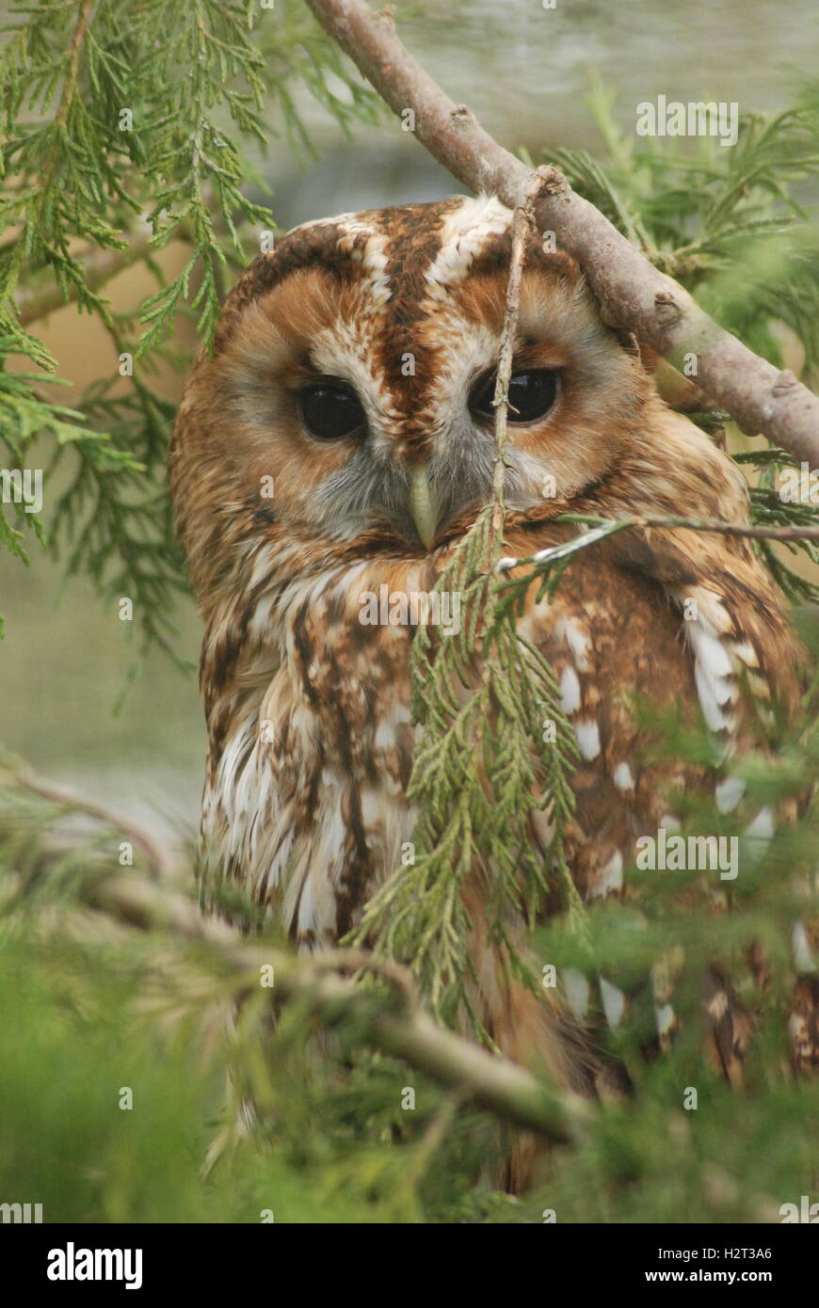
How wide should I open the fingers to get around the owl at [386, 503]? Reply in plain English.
The true width of the owl at [386, 503] is 16.9 cm.
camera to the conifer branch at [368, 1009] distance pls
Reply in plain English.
The conifer branch at [368, 1009] appears at a camera distance of 35.3 cm.
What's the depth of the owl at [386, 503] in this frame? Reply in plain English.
Along the camera's viewing axis, the owl at [386, 503] is 52.4 cm out.
